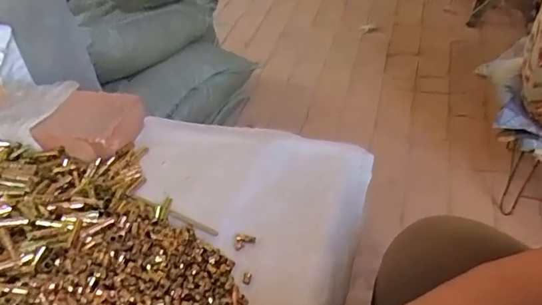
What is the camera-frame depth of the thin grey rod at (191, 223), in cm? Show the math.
Opposite edges: (169, 212), (218, 234)
True size across the view ≈ 6.8 cm
Size in the image = √((218 − 169)² + (234 − 212)²) = 54 px
Focal length ≈ 450 px
Distance from the camera = focal length × true size / size in the image = 450 × 6.8 / 54 = 56.7 cm
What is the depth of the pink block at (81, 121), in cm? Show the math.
Opposite edges: (32, 127), (137, 136)
True size across the view ≈ 16.3 cm
Size in the image = √((137 − 32)² + (136 − 127)²) = 105 px
Distance from the camera = focal length × true size / size in the image = 450 × 16.3 / 105 = 69.9 cm
